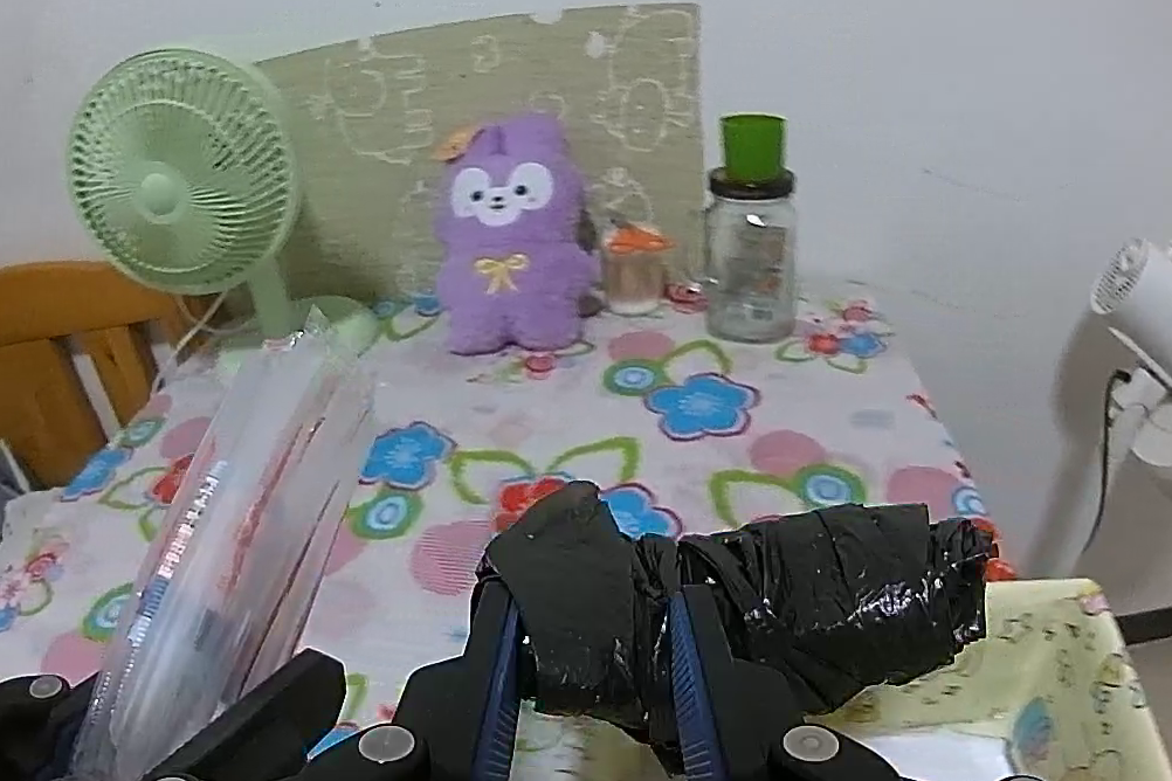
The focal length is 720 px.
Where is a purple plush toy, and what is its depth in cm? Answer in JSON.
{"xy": [514, 276], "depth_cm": 59.2}
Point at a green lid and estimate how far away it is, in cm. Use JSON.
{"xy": [753, 139], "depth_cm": 51.5}
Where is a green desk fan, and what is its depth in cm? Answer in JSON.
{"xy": [181, 160], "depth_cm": 45.1}
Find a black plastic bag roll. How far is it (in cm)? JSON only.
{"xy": [845, 598], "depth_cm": 12.1}
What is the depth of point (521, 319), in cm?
60.4
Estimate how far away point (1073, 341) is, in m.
0.711
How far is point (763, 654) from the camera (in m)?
0.123
